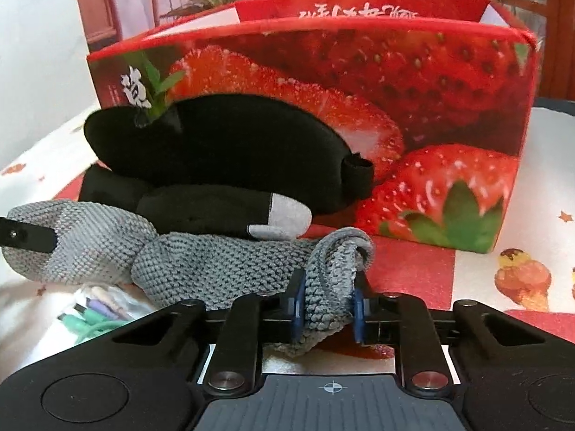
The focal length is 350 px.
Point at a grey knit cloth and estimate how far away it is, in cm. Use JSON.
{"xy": [107, 245], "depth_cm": 16.2}
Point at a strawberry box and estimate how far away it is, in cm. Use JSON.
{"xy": [423, 80], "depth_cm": 14.4}
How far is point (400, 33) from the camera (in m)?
0.135
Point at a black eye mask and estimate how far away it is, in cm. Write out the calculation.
Location: (243, 140)
Edges: (225, 185), (234, 94)
Size in the image = sqrt((234 - 225)^2 + (185 - 94)^2) = 91 px
True size ≈ 5.2 cm
Distance from the camera = focal length * true size / size in the image = 350 * 5.2 / 91 = 20.0 cm
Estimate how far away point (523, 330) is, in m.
0.070
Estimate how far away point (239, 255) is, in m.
0.156
